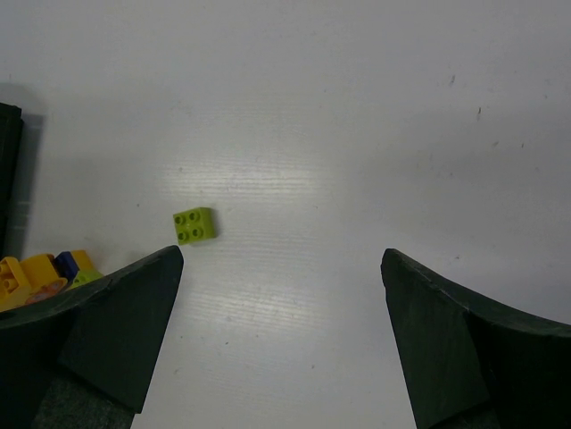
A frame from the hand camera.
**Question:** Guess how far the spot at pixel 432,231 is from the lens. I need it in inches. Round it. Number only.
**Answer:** 12

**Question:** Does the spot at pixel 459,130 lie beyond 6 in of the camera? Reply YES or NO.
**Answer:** YES.

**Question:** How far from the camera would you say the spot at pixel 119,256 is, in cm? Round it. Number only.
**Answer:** 38

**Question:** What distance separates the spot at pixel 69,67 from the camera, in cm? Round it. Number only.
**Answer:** 41

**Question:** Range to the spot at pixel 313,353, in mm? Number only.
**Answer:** 324

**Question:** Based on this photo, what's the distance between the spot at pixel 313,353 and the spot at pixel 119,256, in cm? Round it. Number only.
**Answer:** 23

